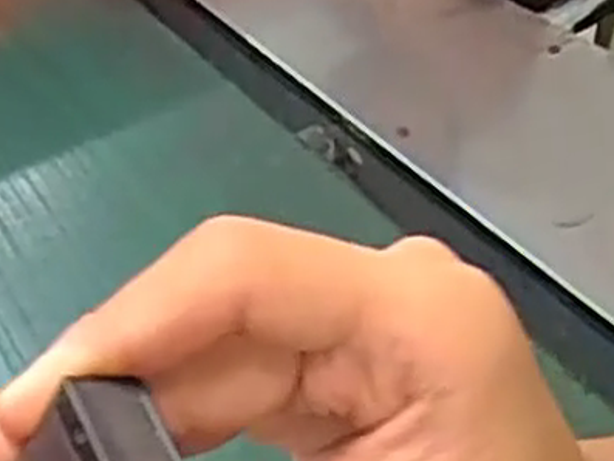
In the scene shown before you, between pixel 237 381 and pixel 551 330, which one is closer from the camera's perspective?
pixel 237 381

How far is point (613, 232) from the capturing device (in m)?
0.717

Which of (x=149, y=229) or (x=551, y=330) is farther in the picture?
(x=149, y=229)

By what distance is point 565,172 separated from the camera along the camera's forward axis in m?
0.758

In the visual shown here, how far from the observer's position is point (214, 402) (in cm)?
21.2

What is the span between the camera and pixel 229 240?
0.203 metres

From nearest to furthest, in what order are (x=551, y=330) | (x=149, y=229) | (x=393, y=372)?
(x=393, y=372), (x=551, y=330), (x=149, y=229)

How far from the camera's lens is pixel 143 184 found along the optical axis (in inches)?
33.66

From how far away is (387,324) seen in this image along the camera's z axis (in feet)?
0.671

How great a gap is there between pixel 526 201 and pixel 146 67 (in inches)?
16.14

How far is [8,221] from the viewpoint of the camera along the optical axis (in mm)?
847

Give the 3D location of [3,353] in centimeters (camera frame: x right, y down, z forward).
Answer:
(-19.3, 7.8, 74.2)

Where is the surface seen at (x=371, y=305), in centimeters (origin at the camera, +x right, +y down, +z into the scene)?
(1.1, 1.3, 20.3)

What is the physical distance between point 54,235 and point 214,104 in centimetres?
18.3

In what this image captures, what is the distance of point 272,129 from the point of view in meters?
0.891

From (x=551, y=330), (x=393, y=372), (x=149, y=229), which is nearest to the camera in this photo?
(x=393, y=372)

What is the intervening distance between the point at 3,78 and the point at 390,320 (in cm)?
90.2

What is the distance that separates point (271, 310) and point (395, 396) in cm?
2.9

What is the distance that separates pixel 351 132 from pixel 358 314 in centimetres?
67.3

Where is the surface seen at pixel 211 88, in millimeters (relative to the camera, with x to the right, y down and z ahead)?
(-80, -118, 955)

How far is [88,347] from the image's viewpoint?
0.192 meters

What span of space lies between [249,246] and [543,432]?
6.8 centimetres

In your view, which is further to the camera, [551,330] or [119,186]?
[119,186]
